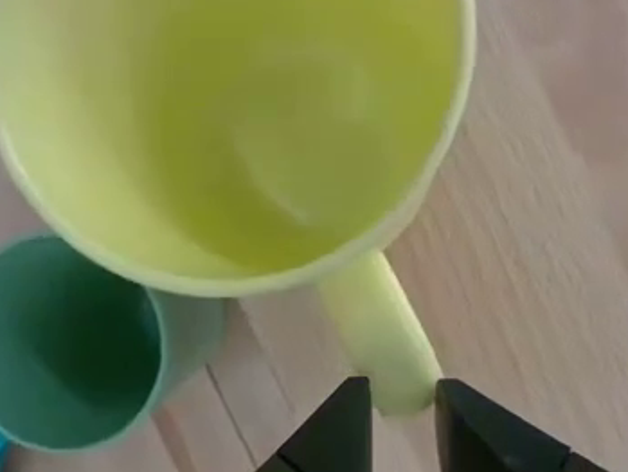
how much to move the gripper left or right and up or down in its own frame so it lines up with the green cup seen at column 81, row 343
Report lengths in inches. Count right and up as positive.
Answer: -6.0, -2.6
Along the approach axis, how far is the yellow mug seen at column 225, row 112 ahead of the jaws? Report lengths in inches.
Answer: 2.3
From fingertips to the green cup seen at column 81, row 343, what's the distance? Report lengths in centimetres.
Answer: 24.2
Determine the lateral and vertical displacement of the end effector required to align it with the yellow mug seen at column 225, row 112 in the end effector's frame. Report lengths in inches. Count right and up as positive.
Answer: -1.8, 1.9
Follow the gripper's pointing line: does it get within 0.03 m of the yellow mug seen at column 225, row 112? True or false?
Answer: False.
